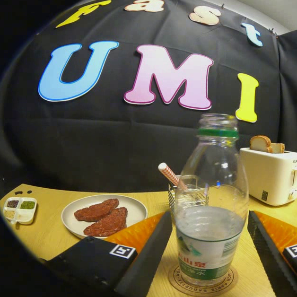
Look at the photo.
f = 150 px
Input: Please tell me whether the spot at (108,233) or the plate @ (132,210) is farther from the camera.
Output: plate @ (132,210)
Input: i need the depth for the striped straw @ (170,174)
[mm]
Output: 247
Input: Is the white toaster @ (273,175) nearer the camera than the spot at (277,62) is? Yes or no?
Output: yes
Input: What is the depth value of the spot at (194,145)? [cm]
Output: 56.6
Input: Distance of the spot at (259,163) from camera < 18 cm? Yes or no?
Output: no
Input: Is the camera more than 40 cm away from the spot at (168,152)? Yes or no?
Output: yes
